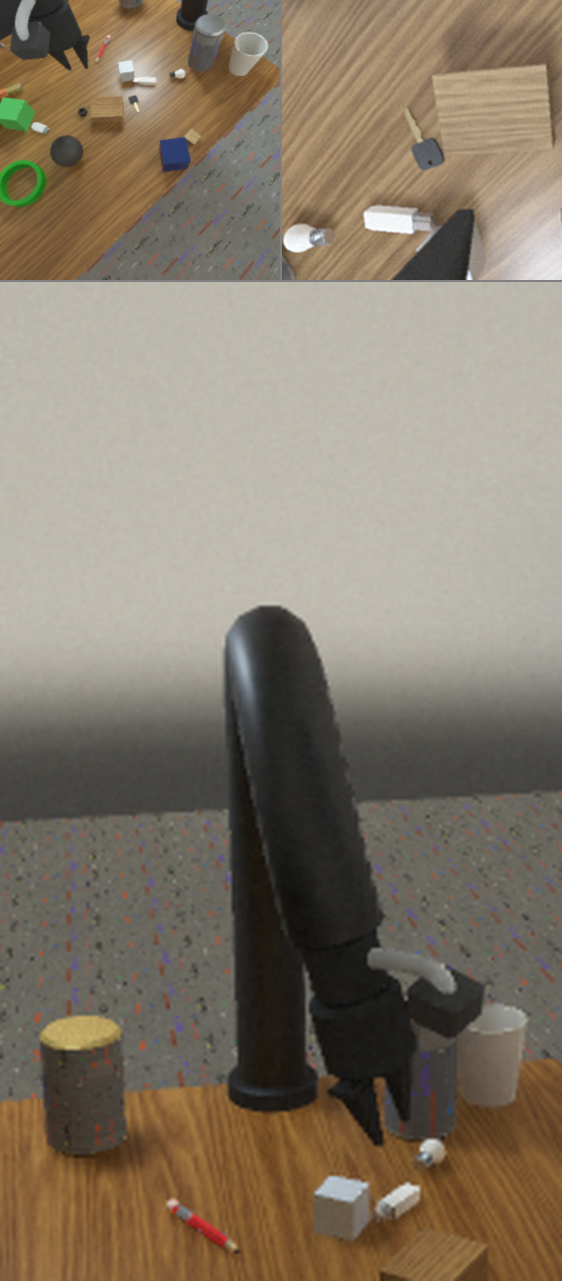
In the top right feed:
<question>which is nearer, the point at (308, 233) or the block at pixel (495, 109)</question>
<answer>block at pixel (495, 109)</answer>
<question>In this picture, how far from the camera is the point at (328, 10), in cm? Digits only.</question>
<answer>28.6</answer>
<question>Can you see whether the point at (519, 43) or the point at (301, 102) is farther from the camera?</question>
<answer>point at (301, 102)</answer>
